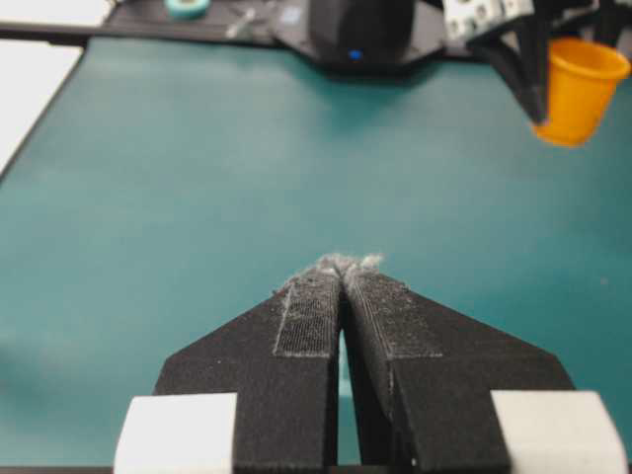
The surface at (x=165, y=63) — depth in cm?
68.4 cm

Could you work out the distance between the surface at (x=376, y=78) and the surface at (x=266, y=238) in cm?
26.7 cm

Which one is more distant from the lens: the surface at (x=134, y=391) or the surface at (x=540, y=202)?
The surface at (x=540, y=202)

Identify the one closer to the camera: the surface at (x=176, y=342) or the surface at (x=305, y=114).
The surface at (x=176, y=342)

Between the surface at (x=376, y=78) and the surface at (x=266, y=238), which is at greater depth?
The surface at (x=376, y=78)

Taking depth into account, what's the distance between the surface at (x=540, y=202) and the surface at (x=176, y=342) in cm?
33.0 cm

